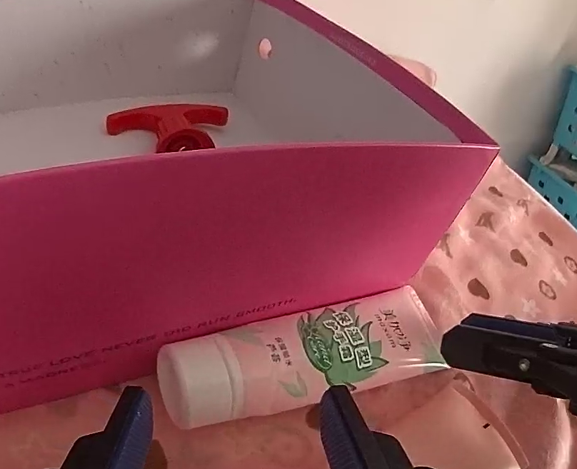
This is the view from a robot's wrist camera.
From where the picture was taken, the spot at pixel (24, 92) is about 27.1 centimeters away.
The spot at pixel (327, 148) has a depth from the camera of 12.6 centimeters.
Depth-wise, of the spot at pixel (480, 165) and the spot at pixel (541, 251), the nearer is the spot at pixel (480, 165).
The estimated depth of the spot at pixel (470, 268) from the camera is 29.2 centimeters.
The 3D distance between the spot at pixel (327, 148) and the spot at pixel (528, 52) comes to 68.2 centimeters.
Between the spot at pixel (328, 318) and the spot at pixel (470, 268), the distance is 15.4 centimeters.
